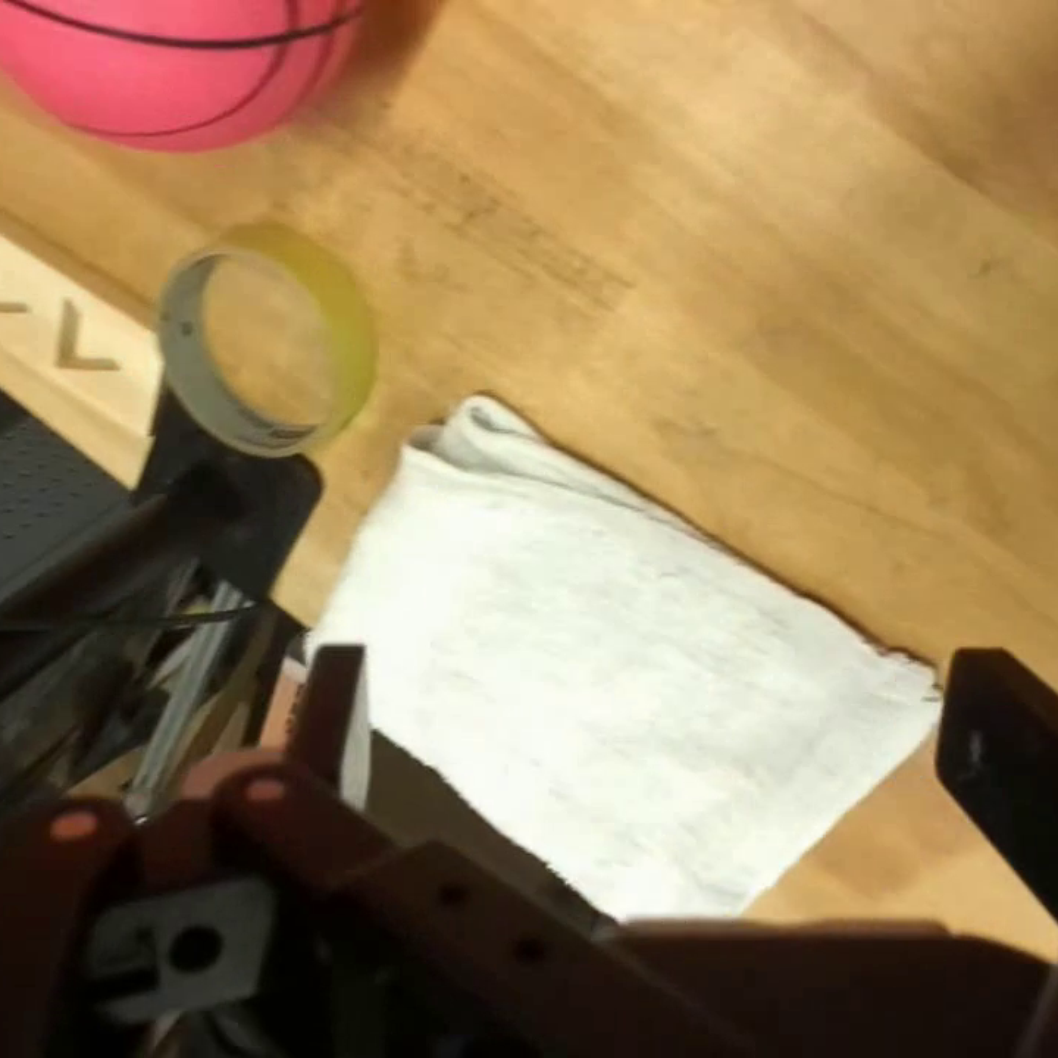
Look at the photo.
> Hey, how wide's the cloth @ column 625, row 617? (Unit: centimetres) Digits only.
21.0
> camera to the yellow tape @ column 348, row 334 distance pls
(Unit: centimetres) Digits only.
38.4
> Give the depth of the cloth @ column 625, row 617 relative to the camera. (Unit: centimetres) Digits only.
39.6
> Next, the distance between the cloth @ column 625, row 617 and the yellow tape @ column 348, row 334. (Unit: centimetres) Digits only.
14.4
